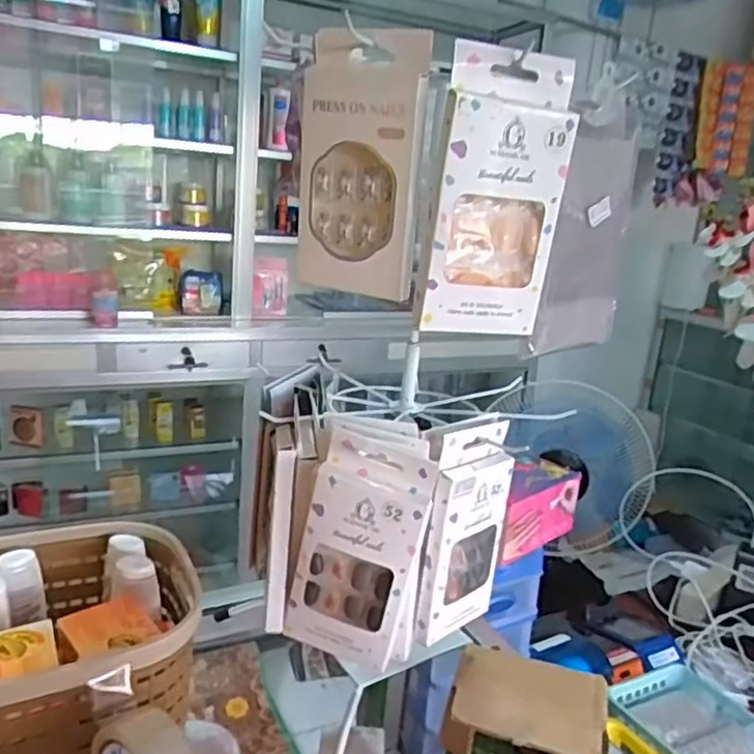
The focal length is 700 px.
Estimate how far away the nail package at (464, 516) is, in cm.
45.9
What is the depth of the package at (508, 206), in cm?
36.5
